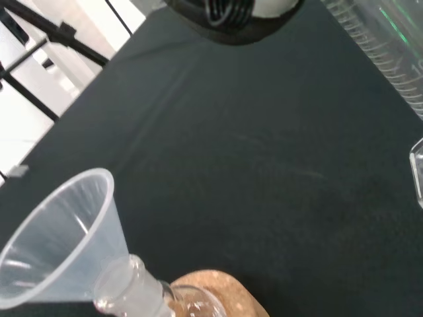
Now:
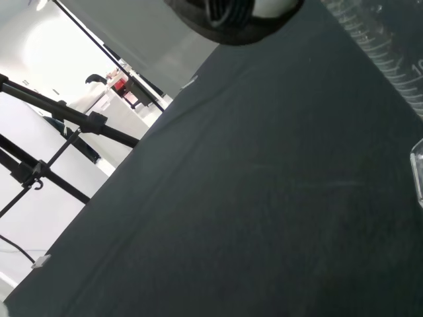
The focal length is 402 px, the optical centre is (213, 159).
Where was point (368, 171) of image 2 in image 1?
[333, 170]
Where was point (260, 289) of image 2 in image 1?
[249, 240]
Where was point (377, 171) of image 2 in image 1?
[339, 172]
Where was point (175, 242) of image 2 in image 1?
[171, 186]
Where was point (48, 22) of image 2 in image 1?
out of view
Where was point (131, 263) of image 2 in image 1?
[128, 194]
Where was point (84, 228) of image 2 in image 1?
[63, 146]
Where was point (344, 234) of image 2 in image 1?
[312, 213]
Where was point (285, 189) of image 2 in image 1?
[269, 165]
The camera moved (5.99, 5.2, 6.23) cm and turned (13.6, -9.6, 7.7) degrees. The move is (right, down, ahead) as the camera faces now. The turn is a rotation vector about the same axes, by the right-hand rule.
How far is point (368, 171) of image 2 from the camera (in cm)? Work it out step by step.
In image 1: (333, 170)
Lens distortion: small
With the camera's turn undone = (333, 170) rotated by (-13.6, 9.6, -7.7) degrees = (424, 249)
Parallax in y = 249 - 171 = 78 px
Pixels from centre = 249 - 159 = 90 px
Depth = (focal length * move down - pixels from centre * move ahead) / parallax = (402 * 5.2 - 90 * 6.23) / 78 = (2090.4 - 560.7) / 78 = 1529.7 / 78 = 19.6 cm
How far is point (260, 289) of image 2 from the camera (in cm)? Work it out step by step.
In image 1: (249, 240)
Lens distortion: small
With the camera's turn undone = (249, 240) rotated by (-13.6, 9.6, -7.7) degrees = (343, 340)
Parallax in x = 343 - 260 = 83 px
Pixels from centre = 343 - 213 = 130 px
Depth = (focal length * move right - pixels from centre * move ahead) / parallax = (402 * 5.99 - 130 * 6.23) / 83 = (2407.98 - 809.9) / 83 = 1598.08 / 83 = 19.3 cm
